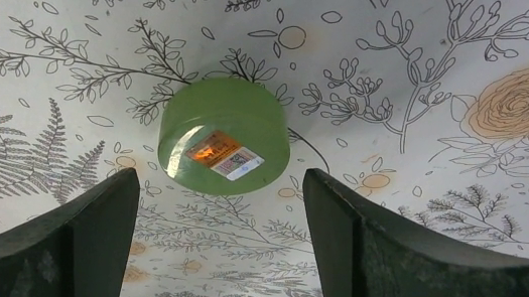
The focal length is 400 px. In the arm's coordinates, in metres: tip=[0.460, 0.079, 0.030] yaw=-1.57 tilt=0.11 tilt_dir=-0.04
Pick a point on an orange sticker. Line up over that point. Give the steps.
Orange sticker: at (217, 146)
Going straight down, the gripper lands at: (217, 169)
Offset right in the picture: about 0.000 m
Offset up in the picture: about 0.014 m
Picture right, in the arm's axes = (cos(yaw), sin(yaw)) = (cos(-1.57), sin(-1.57)) = (0.001, -1.000)
Picture up, in the arm's axes = (-sin(yaw), cos(yaw)) = (1.000, 0.001)
Move = offset right * picture right + offset up * picture up = 0.000 * (0.001, -1.000) + 0.014 * (1.000, 0.001) = (0.014, 0.000) m
Goal = tip + move = (0.460, 0.079) + (0.014, 0.000) = (0.474, 0.079) m
Distance to move = sqrt(0.014^2 + 0.000^2) = 0.014 m
Lined up before the move (within 0.02 m)? 0.014 < 0.02, so yes
